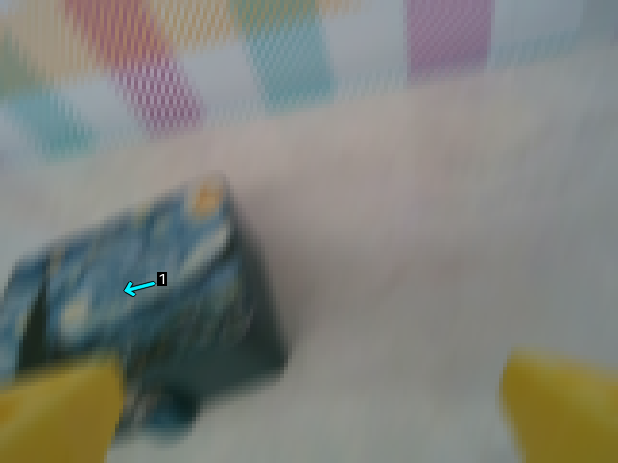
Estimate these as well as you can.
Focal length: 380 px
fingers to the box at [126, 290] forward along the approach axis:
0.129 metres.
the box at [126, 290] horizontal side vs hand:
Left.
